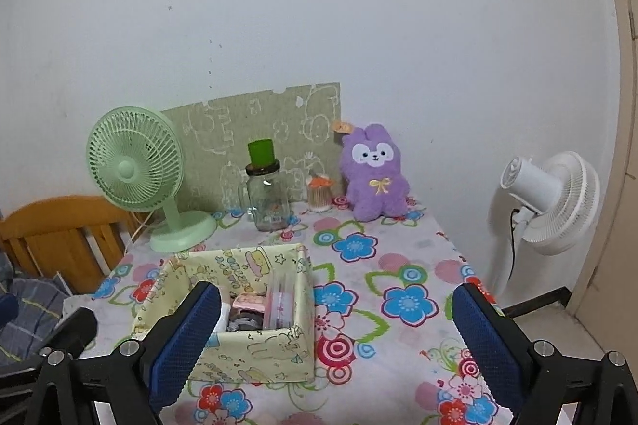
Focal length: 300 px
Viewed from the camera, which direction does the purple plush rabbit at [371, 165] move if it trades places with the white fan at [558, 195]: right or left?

Right

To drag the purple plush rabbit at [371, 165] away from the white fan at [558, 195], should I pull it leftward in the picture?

Yes

